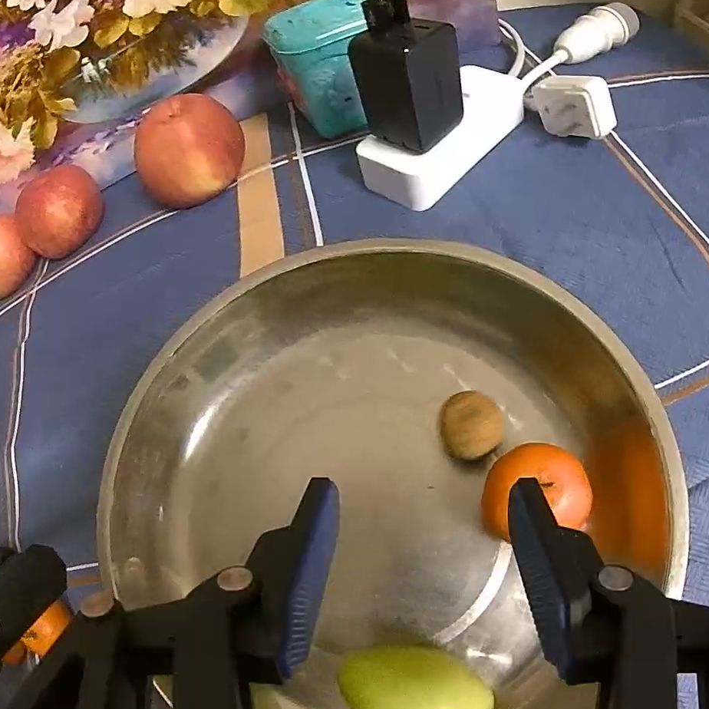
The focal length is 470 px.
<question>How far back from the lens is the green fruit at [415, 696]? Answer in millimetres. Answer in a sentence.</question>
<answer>The camera sees the green fruit at [415, 696] at a depth of 118 mm.</answer>
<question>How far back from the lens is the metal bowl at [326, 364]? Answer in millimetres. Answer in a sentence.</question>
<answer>The camera sees the metal bowl at [326, 364] at a depth of 212 mm.</answer>
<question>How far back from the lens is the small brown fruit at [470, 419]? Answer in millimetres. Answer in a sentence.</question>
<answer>The camera sees the small brown fruit at [470, 419] at a depth of 175 mm.</answer>
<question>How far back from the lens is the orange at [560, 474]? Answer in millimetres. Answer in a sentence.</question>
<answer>The camera sees the orange at [560, 474] at a depth of 150 mm.</answer>
